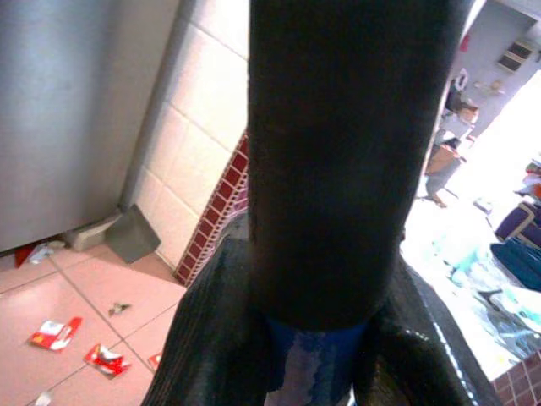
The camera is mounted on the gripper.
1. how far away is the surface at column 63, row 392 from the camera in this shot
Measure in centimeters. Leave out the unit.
77.6
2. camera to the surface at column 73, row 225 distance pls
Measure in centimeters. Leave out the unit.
100.8
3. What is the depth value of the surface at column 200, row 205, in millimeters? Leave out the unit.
1061
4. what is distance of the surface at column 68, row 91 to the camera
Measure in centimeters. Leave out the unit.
76.0
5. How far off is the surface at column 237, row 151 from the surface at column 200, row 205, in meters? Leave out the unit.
0.224
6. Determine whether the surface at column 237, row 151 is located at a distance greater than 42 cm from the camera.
Yes.
